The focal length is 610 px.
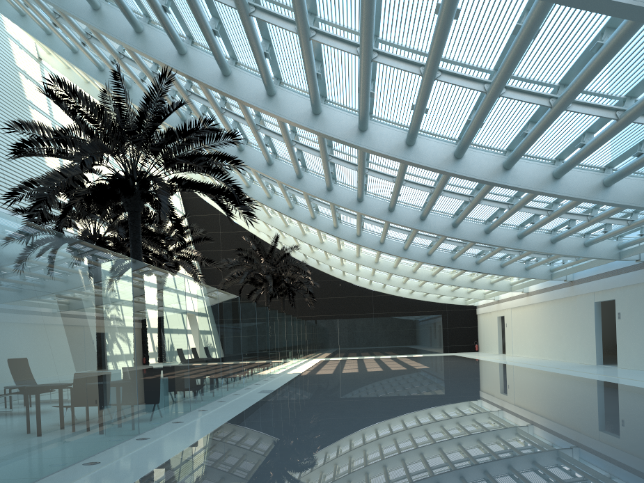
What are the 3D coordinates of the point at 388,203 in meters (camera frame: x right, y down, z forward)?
(1.96, -1.08, 18.18)

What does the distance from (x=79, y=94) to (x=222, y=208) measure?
366 centimetres

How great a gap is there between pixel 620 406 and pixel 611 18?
6.22 m

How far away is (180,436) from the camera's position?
8.63 metres

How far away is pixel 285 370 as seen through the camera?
26.4 meters

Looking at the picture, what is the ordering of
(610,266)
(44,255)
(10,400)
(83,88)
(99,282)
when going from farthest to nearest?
(83,88), (610,266), (99,282), (44,255), (10,400)

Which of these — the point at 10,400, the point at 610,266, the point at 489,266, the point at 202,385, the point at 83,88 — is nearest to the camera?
the point at 10,400

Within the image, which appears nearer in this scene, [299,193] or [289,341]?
[299,193]

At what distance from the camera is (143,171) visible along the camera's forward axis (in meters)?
12.0

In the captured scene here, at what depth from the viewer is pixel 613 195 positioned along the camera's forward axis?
11774 millimetres

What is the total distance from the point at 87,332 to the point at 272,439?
2811 mm

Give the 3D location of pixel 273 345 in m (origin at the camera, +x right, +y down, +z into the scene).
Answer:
(-1.94, 4.17, 24.19)

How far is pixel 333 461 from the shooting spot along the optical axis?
648cm

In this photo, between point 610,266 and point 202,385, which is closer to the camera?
point 202,385

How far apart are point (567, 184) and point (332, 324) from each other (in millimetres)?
30213

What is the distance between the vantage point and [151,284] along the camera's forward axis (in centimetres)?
997

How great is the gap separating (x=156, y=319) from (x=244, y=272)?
20.1 m

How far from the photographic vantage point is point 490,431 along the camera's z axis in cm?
806

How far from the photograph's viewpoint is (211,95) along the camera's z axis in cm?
1472

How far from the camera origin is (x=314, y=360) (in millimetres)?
39087

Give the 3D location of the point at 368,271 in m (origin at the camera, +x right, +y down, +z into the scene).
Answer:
(2.77, 1.80, 36.16)

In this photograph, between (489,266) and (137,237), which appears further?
(489,266)

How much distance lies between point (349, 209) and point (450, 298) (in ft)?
82.9
